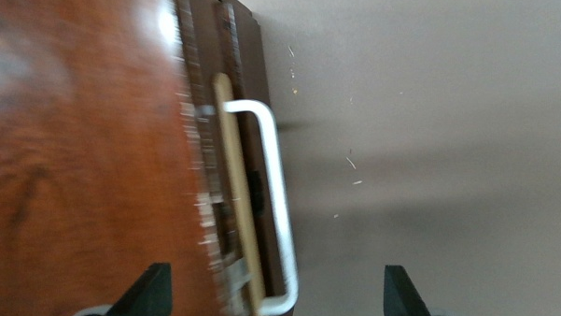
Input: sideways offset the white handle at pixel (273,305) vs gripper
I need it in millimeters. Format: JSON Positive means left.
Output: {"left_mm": 11}
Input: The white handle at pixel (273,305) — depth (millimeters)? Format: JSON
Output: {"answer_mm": 268}
